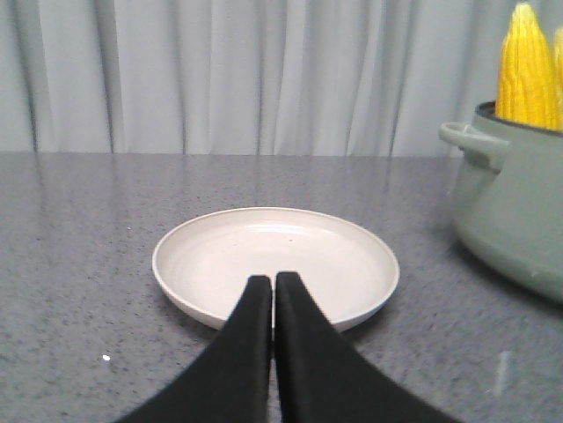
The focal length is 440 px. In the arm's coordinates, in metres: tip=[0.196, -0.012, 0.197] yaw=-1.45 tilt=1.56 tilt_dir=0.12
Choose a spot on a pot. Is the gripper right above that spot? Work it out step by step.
Pot: at (507, 194)
Going straight down, the gripper lands: below the image
Offset right in the image ≈ 0.189 m
Offset up in the image ≈ 0.220 m
Image right, in the arm's axes = (cos(yaw), sin(yaw)) = (cos(-1.45), sin(-1.45)) = (0.121, -0.993)
Image up, in the arm's axes = (-sin(yaw), cos(yaw)) = (0.993, 0.121)
Move = offset right × image right + offset up × image up = 0.189 × (0.121, -0.993) + 0.220 × (0.993, 0.121) = (0.241, -0.161) m
Target = tip + move = (0.196, -0.012) + (0.241, -0.161) = (0.437, -0.173) m
Distance to move = √(0.241² + (-0.161)²) = 0.290 m
Lined up (within 0.02 m)? 0.290 ≥ 0.02, so no
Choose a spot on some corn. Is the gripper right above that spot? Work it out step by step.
Corn: at (526, 99)
Going straight down, the gripper lands: below the image
Offset right in the image ≈ 0.226 m
Offset up in the image ≈ 0.283 m
Image right, in the arm's axes = (cos(yaw), sin(yaw)) = (cos(-1.45), sin(-1.45)) = (0.121, -0.993)
Image up, in the arm's axes = (-sin(yaw), cos(yaw)) = (0.993, 0.121)
Move = offset right × image right + offset up × image up = 0.226 × (0.121, -0.993) + 0.283 × (0.993, 0.121) = (0.308, -0.190) m
Target = tip + move = (0.196, -0.012) + (0.308, -0.190) = (0.504, -0.202) m
Distance to move = √(0.308² + (-0.190)²) = 0.362 m
Lined up (within 0.02 m)? 0.362 ≥ 0.02, so no
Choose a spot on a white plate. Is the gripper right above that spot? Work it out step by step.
White plate: at (206, 259)
Going straight down, the gripper lands: below the image
Offset right in the image ≈ -0.053 m
Offset up in the image ≈ 0.233 m
Image right, in the arm's axes = (cos(yaw), sin(yaw)) = (cos(-1.45), sin(-1.45)) = (0.121, -0.993)
Image up, in the arm's axes = (-sin(yaw), cos(yaw)) = (0.993, 0.121)
Move = offset right × image right + offset up × image up = -0.053 × (0.121, -0.993) + 0.233 × (0.993, 0.121) = (0.225, 0.081) m
Target = tip + move = (0.196, -0.012) + (0.225, 0.081) = (0.421, 0.069) m
Distance to move = √(0.225² + 0.081²) = 0.239 m
Lined up (within 0.02 m)? 0.239 ≥ 0.02, so no
